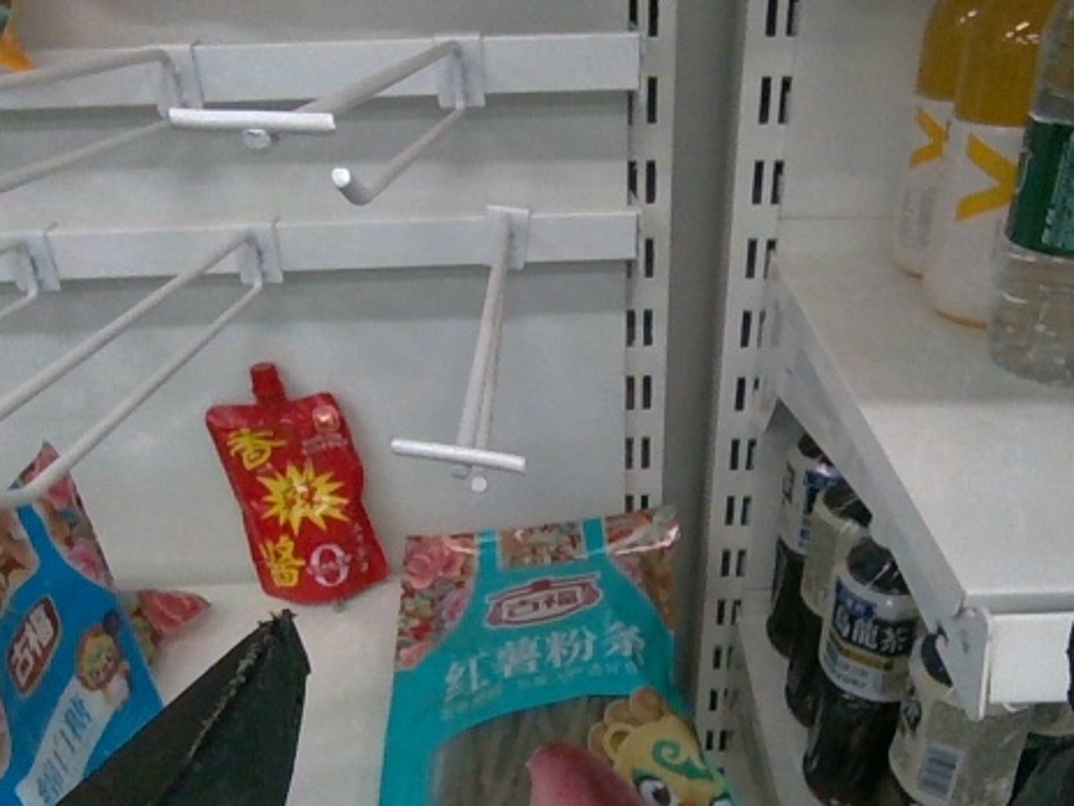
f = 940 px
**Judging by the image, how wide do you think the red pouch at <285, 450> is? In cm, please. Round it. Reply in plain English.**
The width of the red pouch at <285, 450> is 9 centimetres.

